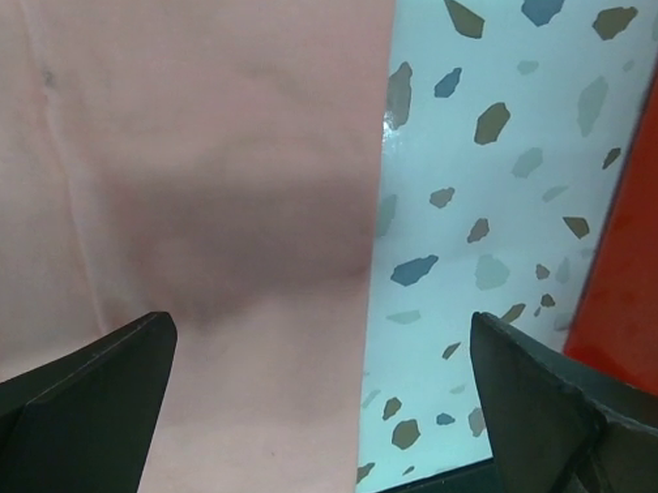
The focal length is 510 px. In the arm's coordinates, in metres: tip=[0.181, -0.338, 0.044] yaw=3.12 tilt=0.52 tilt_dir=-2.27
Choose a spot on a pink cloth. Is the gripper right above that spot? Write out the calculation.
Pink cloth: pixel (154, 98)
Spot straight below the gripper: (291, 272)
Offset right in the image ≈ -0.035 m
Offset up in the image ≈ 0.061 m
Image right, in the arm's axes = (cos(yaw), sin(yaw)) = (cos(3.12), sin(3.12)) = (-1.000, 0.022)
Image up, in the arm's axes = (-sin(yaw), cos(yaw)) = (-0.022, -1.000)
Move = offset right · image right + offset up · image up = -0.035 · (-1.000, 0.022) + 0.061 · (-0.022, -1.000) = (0.034, -0.062) m
New position = tip + move = (0.181, -0.338) + (0.034, -0.062) = (0.215, -0.400) m
Length of the move = √(0.034² + (-0.062)²) = 0.071 m
Lined up (within 0.02 m)? 0.071 ≥ 0.02, so no
